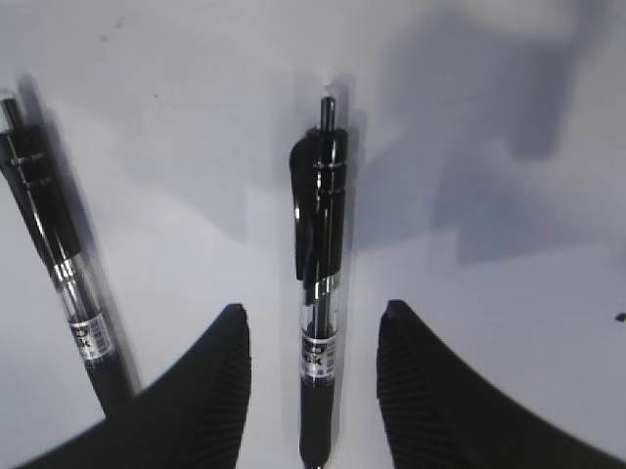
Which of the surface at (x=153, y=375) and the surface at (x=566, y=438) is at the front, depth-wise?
the surface at (x=566, y=438)
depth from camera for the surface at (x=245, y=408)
roughly 0.114m
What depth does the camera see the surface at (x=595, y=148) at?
roughly 0.125m
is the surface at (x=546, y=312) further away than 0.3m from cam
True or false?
false
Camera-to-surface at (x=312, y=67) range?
roughly 0.127m
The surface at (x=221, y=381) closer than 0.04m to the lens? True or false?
false
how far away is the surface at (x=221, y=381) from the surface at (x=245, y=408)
roughly 0.028m
